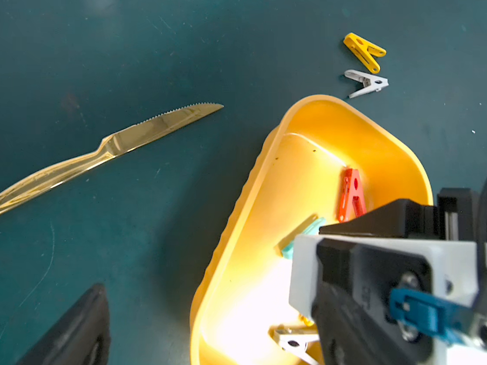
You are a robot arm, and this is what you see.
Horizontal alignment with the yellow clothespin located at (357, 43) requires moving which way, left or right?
From what I can see, right.

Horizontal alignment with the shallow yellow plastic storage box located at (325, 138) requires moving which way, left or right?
From what I can see, right.

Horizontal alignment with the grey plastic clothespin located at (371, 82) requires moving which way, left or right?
From what I can see, right.

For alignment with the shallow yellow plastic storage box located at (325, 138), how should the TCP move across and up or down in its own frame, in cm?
The in-plane displacement from the gripper axis to the shallow yellow plastic storage box located at (325, 138) amounts to 11.2 centimetres to the right and 5.0 centimetres down.

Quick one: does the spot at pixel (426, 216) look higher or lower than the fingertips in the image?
In the image, the spot at pixel (426, 216) appears higher than the fingertips.

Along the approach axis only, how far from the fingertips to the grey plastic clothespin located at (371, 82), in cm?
27.8 centimetres.

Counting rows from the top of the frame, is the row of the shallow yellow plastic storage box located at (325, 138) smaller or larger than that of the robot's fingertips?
The row number is smaller for the shallow yellow plastic storage box located at (325, 138).

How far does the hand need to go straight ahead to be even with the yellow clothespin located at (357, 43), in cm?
The yellow clothespin located at (357, 43) is 30.0 centimetres ahead.

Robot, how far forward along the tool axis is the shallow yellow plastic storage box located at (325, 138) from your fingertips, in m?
0.212 metres along the approach axis.

